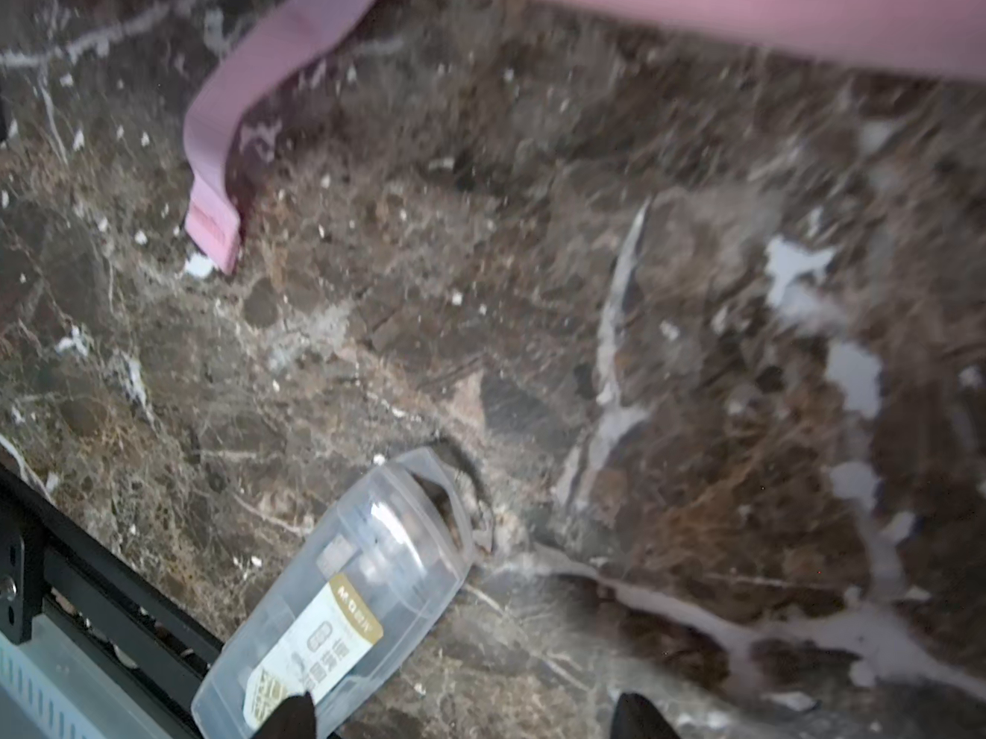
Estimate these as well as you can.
Q: The distance from the gripper fingertips to the pink strap at 283,56 is what?
A: 16.6 cm
